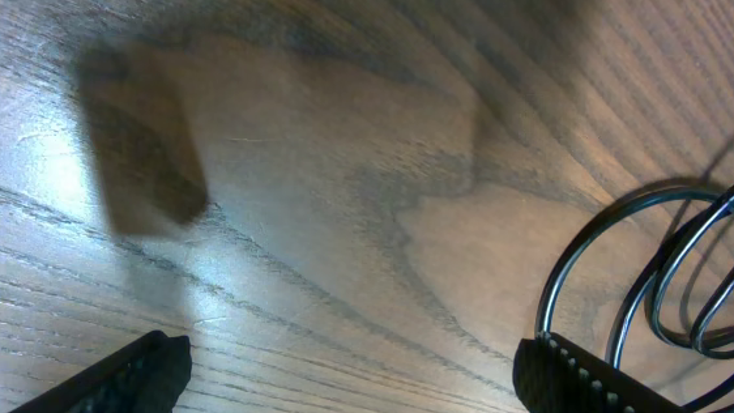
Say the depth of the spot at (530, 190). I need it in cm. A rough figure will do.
14 cm.
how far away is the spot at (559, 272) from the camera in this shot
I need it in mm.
165 mm.
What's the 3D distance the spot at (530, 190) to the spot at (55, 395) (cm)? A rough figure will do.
14 cm.
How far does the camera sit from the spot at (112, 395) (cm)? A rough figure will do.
7 cm.
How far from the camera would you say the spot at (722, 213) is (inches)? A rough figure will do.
7 in.
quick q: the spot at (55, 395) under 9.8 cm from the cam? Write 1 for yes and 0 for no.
1
